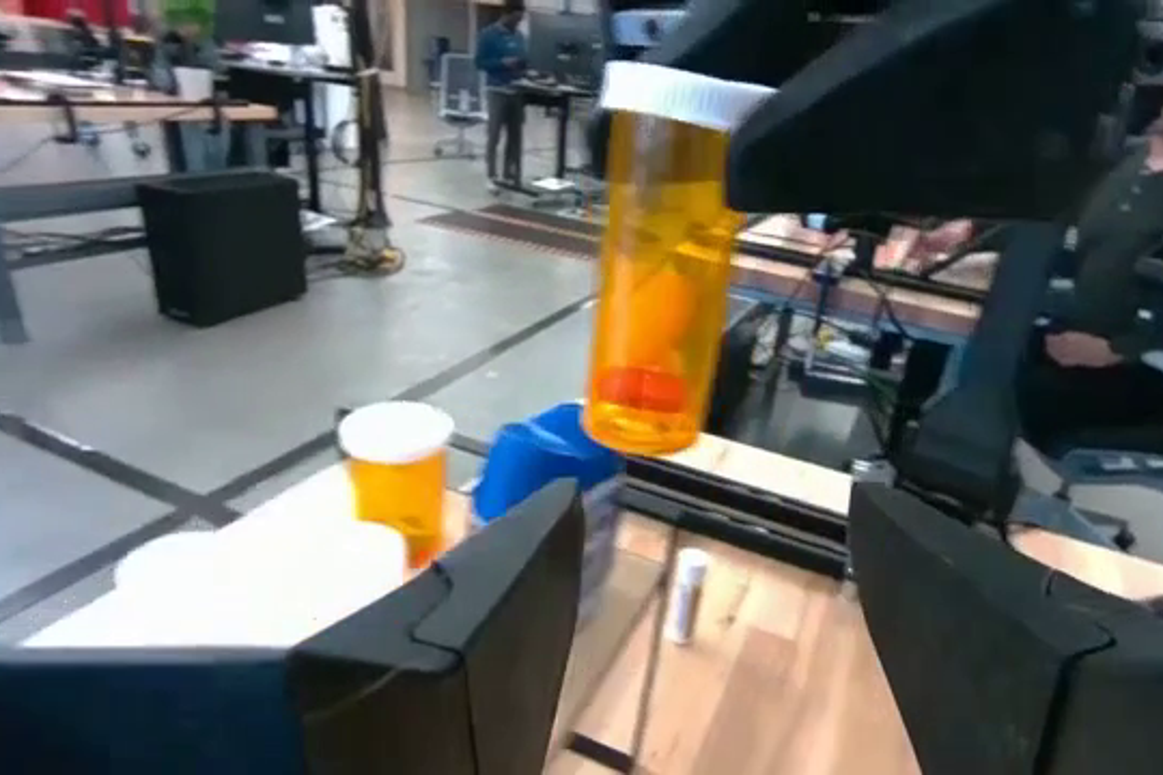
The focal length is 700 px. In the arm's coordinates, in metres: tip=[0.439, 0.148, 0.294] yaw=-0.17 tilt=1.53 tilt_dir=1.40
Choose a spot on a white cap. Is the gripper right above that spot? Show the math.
White cap: at (395, 431)
Where the gripper would land: below the picture
Gap right in the picture ≈ -0.122 m
Gap up in the picture ≈ 0.186 m
Picture right, in the arm's axes = (cos(yaw), sin(yaw)) = (cos(-0.17), sin(-0.17)) = (0.986, -0.169)
Picture up, in the arm's axes = (-sin(yaw), cos(yaw)) = (0.169, 0.986)
Move = gap right × picture right + gap up × picture up = -0.122 × (0.986, -0.169) + 0.186 × (0.169, 0.986) = (-0.089, 0.204) m
New position = tip + move = (0.439, 0.148) + (-0.089, 0.204) = (0.350, 0.352) m
Length of the move = √((-0.089)² + 0.204²) = 0.223 m
Lined up (within 0.02 m)? 0.223 ≥ 0.02, so no
